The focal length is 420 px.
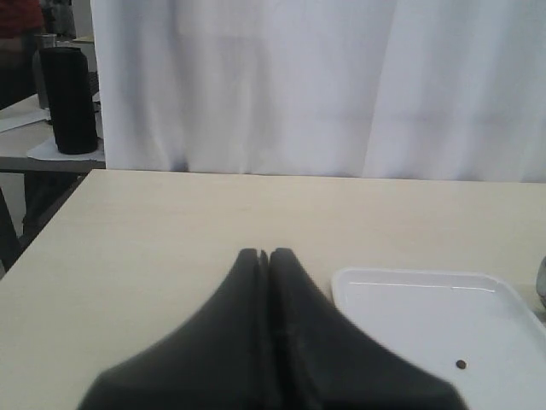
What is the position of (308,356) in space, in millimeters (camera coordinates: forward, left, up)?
(65, -6, -26)

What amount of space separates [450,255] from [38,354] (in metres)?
0.429

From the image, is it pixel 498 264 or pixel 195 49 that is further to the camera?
pixel 195 49

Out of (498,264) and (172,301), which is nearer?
(172,301)

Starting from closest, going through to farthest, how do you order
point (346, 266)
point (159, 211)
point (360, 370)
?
point (360, 370) → point (346, 266) → point (159, 211)

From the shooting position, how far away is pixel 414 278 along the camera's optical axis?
43.9cm

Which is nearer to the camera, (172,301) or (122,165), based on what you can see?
(172,301)

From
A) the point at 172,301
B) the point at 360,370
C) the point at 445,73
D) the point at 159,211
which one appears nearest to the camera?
the point at 360,370

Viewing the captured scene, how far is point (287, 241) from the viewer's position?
1.644 feet

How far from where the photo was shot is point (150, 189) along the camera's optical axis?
0.601 metres

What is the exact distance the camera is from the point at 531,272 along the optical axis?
476 mm

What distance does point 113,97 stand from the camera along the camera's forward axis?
599mm

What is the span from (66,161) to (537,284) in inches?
24.87

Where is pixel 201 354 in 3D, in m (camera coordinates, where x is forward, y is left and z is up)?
(0.063, 0.010, -0.025)

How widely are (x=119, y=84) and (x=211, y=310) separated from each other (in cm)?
57.3

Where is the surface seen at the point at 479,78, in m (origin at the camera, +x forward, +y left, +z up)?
(0.620, -0.305, 0.157)

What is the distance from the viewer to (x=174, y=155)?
2.121ft

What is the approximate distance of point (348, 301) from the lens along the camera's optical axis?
41.1 centimetres

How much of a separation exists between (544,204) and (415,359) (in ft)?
1.387

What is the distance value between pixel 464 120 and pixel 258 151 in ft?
1.045

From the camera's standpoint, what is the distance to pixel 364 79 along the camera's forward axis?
607mm

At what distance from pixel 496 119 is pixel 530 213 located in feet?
0.497

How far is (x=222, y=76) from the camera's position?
0.594 m
